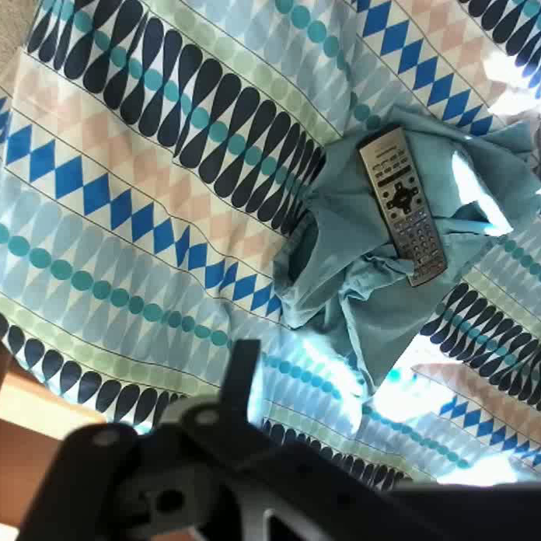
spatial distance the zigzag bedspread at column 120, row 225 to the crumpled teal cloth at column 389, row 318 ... 32 centimeters
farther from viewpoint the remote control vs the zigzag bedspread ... the remote control
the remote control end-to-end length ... 18 centimeters
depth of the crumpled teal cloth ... 67 centimeters
